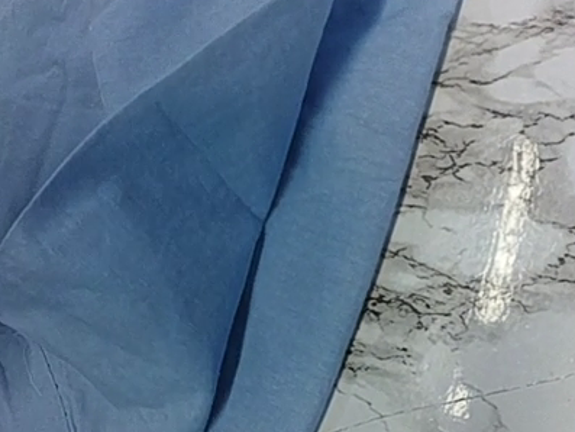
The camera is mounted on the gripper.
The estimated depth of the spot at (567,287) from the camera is 16.1 centimeters.
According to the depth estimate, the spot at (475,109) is 19.1 centimeters from the camera.
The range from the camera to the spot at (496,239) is 17.6 centimeters.
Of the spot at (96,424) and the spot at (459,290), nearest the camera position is the spot at (459,290).
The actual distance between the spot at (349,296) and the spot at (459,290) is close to 4.2 centimeters.
